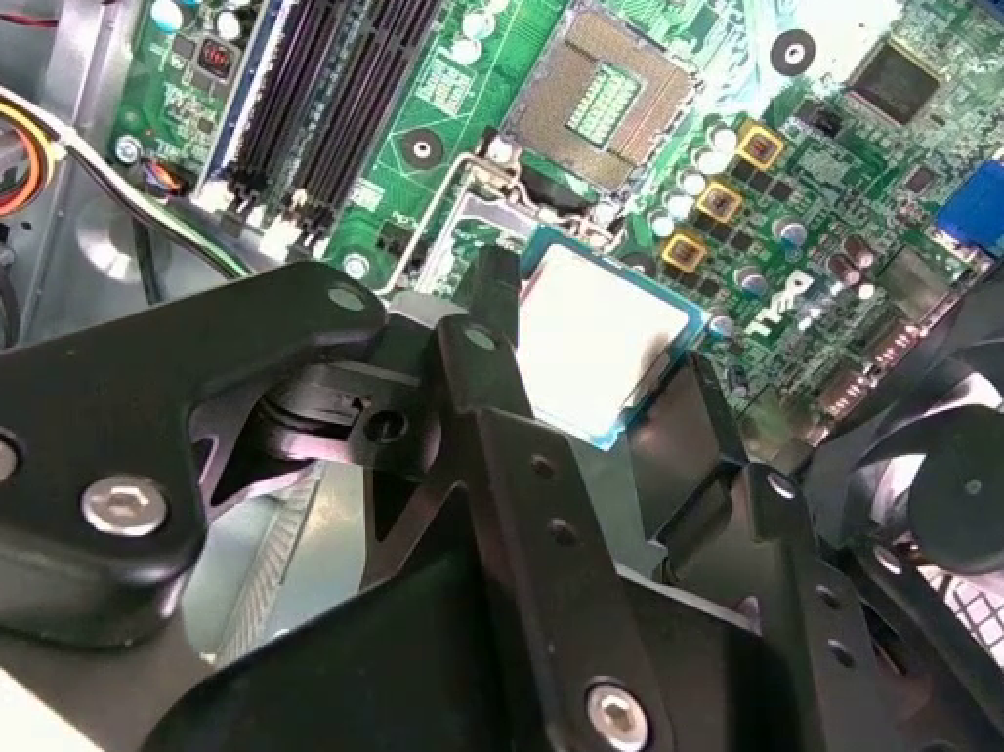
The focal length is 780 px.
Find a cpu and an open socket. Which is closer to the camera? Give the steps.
Cpu: at (604, 340), depth ≈ 15.0 cm
Open socket: at (604, 100), depth ≈ 21.4 cm
Depths: 15.0 < 21.4
Closer to the camera: cpu
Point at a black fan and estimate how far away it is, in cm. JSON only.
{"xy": [991, 493], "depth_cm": 16.1}
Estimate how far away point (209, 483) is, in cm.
9.3
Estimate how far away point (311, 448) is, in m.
0.105
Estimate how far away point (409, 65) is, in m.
0.207
